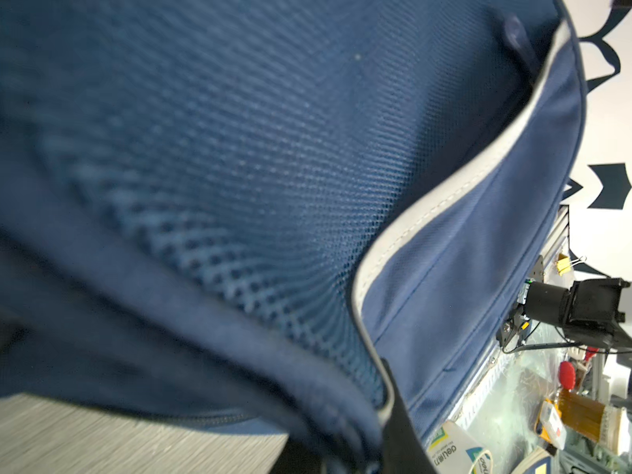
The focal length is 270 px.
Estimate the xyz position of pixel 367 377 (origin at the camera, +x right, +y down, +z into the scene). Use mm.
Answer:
(15, 39, 78)

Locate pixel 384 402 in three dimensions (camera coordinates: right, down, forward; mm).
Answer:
(19, 42, 71)

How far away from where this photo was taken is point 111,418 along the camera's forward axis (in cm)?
15.2

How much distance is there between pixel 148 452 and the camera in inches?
6.41

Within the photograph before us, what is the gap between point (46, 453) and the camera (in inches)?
5.55

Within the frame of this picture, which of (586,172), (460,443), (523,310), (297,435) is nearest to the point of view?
(297,435)

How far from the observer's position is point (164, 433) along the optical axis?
0.166 meters

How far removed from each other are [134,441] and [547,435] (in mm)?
793

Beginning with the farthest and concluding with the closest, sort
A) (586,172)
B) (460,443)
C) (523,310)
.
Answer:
(586,172) → (523,310) → (460,443)

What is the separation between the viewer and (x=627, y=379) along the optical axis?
89.9cm

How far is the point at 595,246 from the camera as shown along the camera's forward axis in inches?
22.24

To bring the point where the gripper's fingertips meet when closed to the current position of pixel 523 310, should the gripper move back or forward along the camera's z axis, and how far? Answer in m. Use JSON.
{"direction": "forward", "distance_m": 0.323}

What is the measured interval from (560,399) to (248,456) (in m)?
0.835

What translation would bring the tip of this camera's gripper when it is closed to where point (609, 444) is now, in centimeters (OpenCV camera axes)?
(64.2, 38.5, 43.4)

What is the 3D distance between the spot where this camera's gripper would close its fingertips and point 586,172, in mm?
759

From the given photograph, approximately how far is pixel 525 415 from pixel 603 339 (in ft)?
0.941

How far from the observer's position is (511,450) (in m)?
0.482

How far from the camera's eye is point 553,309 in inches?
14.98

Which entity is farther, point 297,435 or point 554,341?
point 554,341

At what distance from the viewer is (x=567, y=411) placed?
60.2cm

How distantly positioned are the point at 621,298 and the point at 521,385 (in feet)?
0.873

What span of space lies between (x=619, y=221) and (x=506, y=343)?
41.9 cm

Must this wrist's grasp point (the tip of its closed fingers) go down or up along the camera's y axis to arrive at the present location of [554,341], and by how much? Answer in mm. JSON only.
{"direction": "down", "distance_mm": 184}

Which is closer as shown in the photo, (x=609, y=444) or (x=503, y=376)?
(x=503, y=376)

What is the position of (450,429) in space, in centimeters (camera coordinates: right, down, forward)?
(16.7, 22.3, 31.7)

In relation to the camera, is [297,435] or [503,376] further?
[503,376]

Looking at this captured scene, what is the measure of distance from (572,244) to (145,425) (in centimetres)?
86.6
